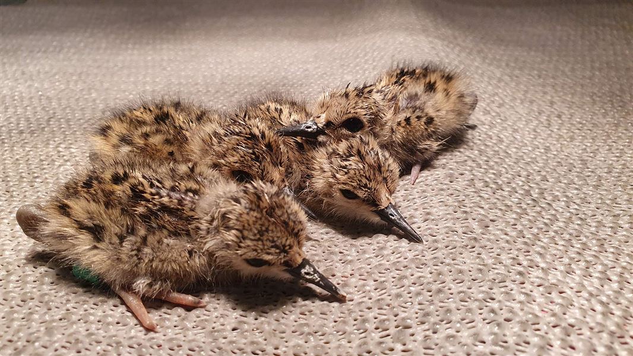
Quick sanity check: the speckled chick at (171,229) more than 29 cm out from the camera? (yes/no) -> No.
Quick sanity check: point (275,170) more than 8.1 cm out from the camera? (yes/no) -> Yes.
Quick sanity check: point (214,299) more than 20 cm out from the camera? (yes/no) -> No.
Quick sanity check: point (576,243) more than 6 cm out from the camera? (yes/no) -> Yes.
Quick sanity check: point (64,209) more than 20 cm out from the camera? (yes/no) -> No.
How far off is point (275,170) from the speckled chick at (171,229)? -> ~1.1 in.
